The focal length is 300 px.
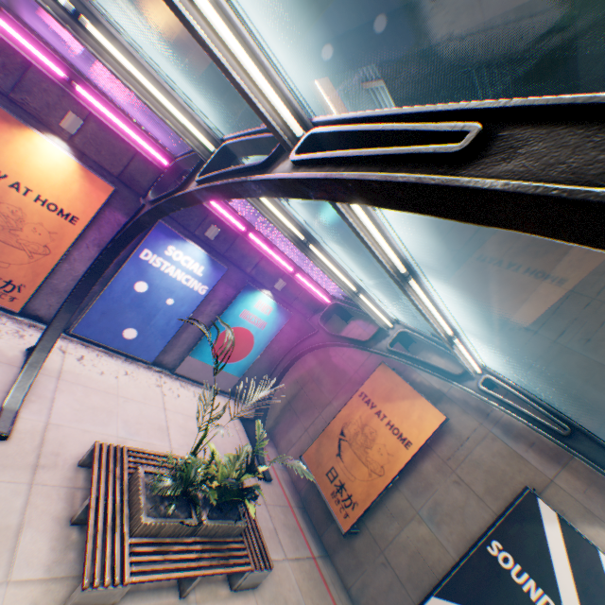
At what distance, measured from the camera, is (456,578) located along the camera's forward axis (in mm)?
6609

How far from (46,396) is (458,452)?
1056 centimetres

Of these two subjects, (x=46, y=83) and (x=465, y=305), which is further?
(x=465, y=305)

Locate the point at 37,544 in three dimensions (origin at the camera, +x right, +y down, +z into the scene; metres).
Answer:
(-4.16, 3.80, 4.74)

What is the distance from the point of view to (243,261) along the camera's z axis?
1079 centimetres

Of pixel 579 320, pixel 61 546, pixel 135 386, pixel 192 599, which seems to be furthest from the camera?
pixel 135 386

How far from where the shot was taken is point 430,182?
1578 millimetres

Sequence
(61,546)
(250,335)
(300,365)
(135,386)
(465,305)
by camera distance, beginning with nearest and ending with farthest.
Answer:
1. (61,546)
2. (135,386)
3. (465,305)
4. (250,335)
5. (300,365)

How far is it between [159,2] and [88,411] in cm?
2845

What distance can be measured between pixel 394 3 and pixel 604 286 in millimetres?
9052

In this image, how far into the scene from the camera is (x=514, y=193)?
1246mm

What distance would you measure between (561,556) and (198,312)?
11066 millimetres

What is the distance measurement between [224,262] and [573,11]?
11526 millimetres

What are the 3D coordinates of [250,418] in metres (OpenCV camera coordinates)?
(-2.06, 4.54, 11.87)

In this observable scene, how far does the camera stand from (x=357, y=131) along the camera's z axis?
2359 mm

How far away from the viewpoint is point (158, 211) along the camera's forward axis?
20.8ft

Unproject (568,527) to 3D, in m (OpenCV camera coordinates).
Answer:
(5.25, 4.43, 5.96)

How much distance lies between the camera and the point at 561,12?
26.3 feet

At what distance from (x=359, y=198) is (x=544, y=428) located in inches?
281

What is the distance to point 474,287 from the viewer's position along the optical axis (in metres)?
10.4

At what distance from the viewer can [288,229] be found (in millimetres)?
6680

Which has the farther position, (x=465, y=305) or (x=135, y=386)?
(x=465, y=305)

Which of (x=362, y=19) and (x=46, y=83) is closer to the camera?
(x=46, y=83)
